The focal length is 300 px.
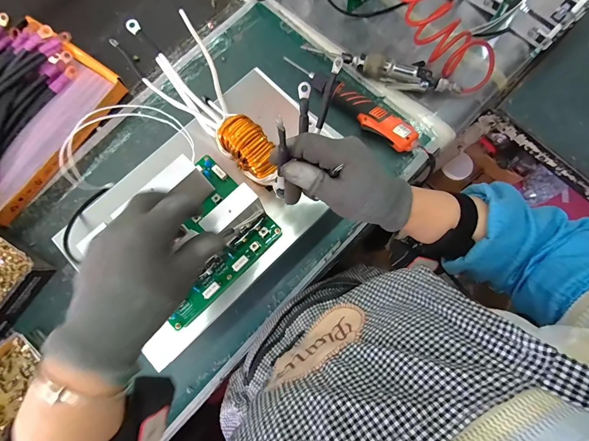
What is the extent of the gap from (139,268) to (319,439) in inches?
6.48

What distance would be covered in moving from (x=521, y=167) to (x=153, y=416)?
1.096m

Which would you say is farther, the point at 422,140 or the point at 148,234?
the point at 422,140

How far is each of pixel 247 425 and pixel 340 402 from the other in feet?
0.262

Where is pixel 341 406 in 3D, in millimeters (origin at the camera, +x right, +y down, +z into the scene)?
(31, 123, 196)

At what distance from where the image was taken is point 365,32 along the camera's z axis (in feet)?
2.058

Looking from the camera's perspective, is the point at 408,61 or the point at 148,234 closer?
the point at 148,234

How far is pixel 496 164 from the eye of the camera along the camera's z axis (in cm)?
89.8

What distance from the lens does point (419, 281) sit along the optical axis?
0.262 m

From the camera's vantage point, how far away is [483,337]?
0.204 meters

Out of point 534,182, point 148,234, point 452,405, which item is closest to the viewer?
point 452,405

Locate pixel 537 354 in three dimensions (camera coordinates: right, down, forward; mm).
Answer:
(147, 82, 180)

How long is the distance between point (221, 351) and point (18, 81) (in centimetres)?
64.8

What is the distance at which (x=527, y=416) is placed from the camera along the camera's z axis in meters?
0.161

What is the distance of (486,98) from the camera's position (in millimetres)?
590

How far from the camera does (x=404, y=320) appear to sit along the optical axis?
24.1 cm

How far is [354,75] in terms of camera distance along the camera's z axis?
23.54 inches

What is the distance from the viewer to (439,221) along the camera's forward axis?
1.022 feet

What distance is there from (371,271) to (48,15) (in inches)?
32.17

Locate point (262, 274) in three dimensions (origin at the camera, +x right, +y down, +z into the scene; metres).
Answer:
(-0.057, 0.097, 0.528)

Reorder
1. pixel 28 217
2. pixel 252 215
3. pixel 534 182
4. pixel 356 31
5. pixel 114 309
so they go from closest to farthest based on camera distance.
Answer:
pixel 114 309, pixel 252 215, pixel 28 217, pixel 356 31, pixel 534 182

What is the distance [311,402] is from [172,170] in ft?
0.907

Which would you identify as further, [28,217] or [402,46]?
[402,46]
